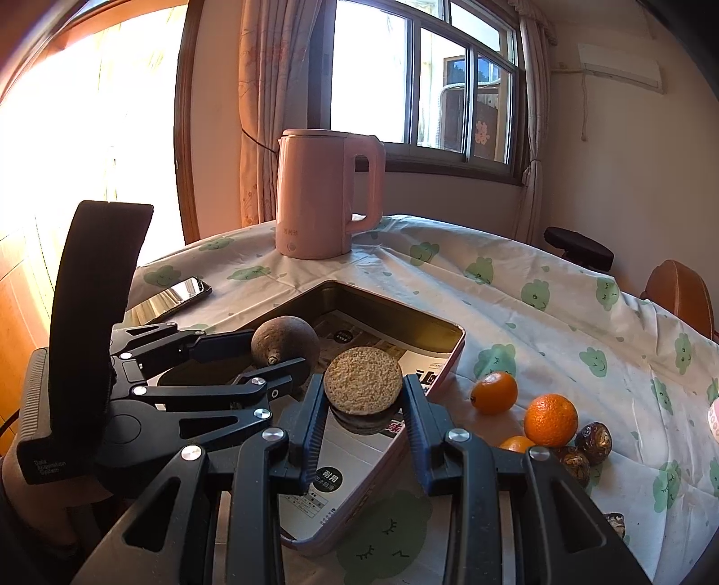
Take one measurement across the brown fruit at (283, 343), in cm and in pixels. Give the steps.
Actual span ≈ 4.8 cm
Edges: (253, 335), (320, 354)
Span in pixels = √((320 − 253)² + (354 − 335)²) = 70 px
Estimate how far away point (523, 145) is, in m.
1.670
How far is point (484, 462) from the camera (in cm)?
6.2
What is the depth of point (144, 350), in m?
0.123
